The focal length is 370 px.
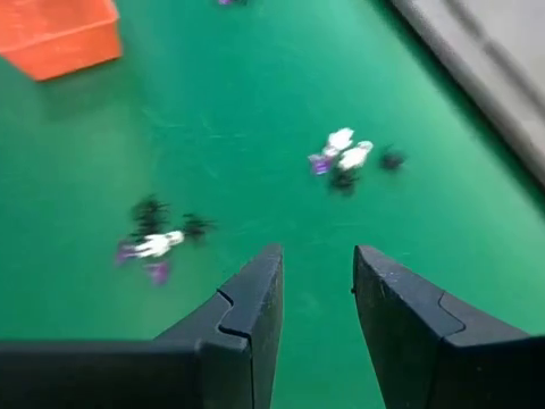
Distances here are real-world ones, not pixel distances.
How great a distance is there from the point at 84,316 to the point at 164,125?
19.0 centimetres

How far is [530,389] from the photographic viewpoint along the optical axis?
0.128 ft

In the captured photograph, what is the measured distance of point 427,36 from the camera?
433 millimetres

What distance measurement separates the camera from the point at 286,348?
0.298 metres

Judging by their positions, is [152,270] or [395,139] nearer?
[152,270]

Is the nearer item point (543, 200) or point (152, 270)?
point (152, 270)

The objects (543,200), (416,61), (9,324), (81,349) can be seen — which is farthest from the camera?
(416,61)

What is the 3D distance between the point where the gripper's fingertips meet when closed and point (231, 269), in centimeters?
22.2

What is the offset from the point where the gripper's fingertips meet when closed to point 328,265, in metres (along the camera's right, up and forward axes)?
(0.034, -0.036, 0.217)

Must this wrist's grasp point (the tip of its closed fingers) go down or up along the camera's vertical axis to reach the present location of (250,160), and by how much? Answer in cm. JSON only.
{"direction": "up", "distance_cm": 6.1}

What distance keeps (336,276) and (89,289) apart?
208mm

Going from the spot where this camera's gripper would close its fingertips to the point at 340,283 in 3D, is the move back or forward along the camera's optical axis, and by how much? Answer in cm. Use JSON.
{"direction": "forward", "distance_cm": 21.1}

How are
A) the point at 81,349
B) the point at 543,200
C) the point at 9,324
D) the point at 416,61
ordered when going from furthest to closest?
the point at 416,61
the point at 543,200
the point at 9,324
the point at 81,349

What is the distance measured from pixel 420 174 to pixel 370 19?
0.217 m

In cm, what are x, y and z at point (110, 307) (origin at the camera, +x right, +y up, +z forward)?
(-13.1, -8.4, 30.7)

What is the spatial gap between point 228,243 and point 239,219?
24mm

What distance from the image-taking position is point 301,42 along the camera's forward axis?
1.409ft

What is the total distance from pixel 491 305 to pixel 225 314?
327 mm

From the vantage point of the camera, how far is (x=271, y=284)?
79 mm

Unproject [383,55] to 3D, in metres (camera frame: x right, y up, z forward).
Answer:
(0.131, 0.176, 0.427)

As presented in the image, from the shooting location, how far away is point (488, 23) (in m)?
0.454

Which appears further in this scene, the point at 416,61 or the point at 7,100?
the point at 416,61

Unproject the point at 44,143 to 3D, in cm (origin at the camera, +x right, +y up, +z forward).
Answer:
(-21.9, 5.9, 36.5)

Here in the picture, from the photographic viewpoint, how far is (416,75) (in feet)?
1.364

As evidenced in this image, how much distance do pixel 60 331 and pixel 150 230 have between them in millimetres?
104

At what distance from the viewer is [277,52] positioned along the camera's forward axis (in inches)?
16.60

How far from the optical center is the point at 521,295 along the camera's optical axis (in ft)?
1.045
